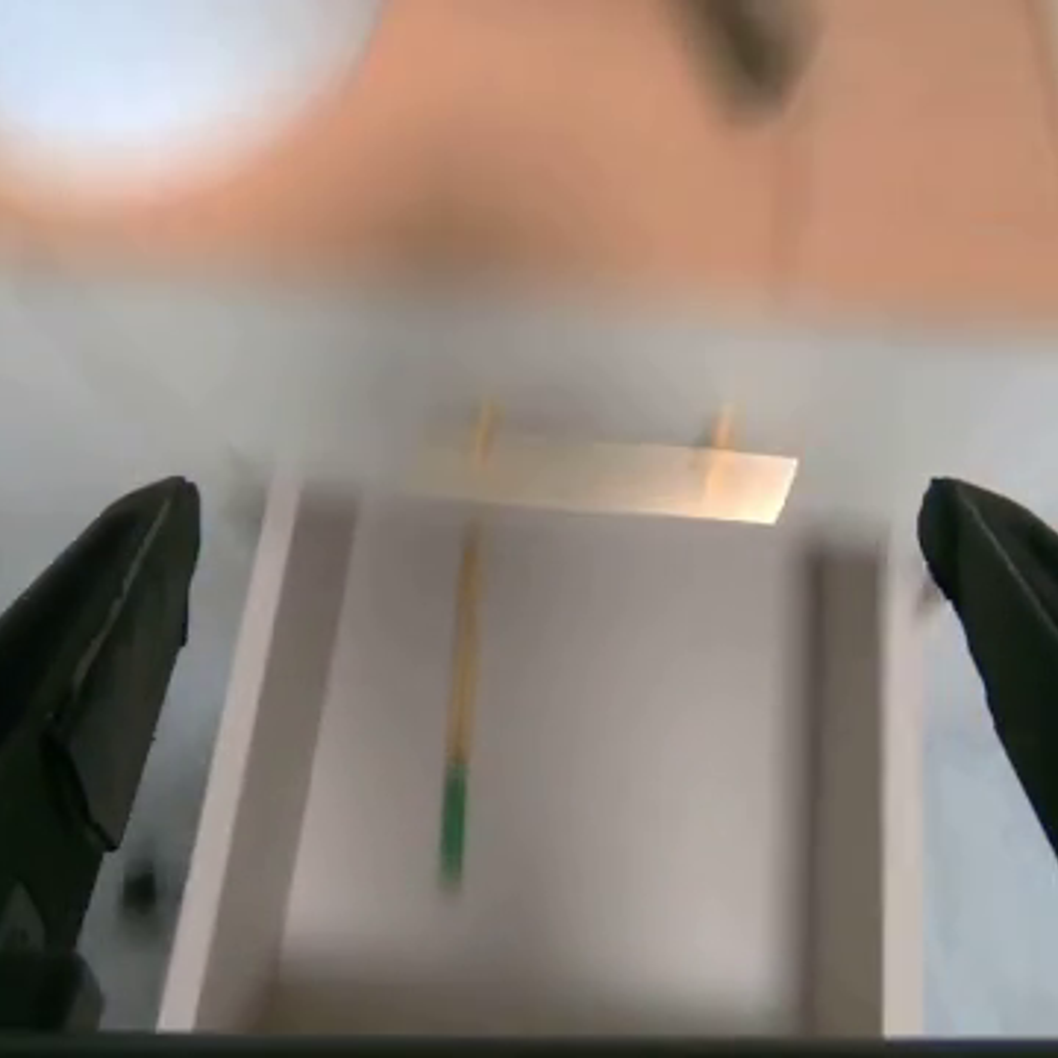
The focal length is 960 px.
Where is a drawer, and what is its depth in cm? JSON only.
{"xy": [686, 897], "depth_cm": 58.2}
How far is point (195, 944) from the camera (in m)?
0.459
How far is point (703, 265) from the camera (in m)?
0.256
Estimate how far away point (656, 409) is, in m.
0.325
